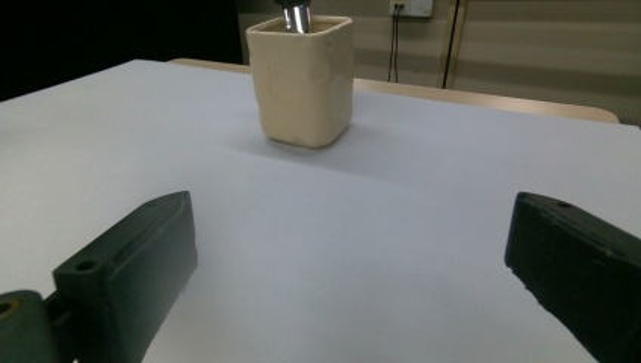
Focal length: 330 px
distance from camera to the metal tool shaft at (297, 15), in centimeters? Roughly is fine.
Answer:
Approximately 32 centimeters.
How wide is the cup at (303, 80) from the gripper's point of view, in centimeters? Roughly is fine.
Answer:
Close to 10 centimeters.
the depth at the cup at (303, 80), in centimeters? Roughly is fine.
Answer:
The cup at (303, 80) sits about 28 centimeters away.
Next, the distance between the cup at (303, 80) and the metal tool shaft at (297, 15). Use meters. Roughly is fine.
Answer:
roughly 0.08 meters
